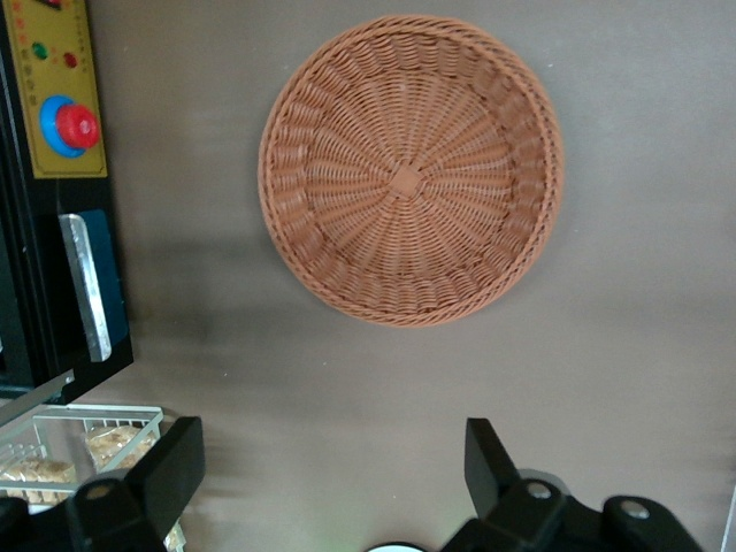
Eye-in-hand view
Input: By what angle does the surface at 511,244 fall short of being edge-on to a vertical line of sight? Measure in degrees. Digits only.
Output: 27
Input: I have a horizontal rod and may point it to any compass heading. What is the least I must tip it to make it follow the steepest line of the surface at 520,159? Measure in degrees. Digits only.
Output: 61
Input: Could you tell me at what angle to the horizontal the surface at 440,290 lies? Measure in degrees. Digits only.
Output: 59
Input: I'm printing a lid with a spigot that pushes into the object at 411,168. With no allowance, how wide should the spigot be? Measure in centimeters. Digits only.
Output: 27.3
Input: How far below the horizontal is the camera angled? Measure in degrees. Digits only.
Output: 72
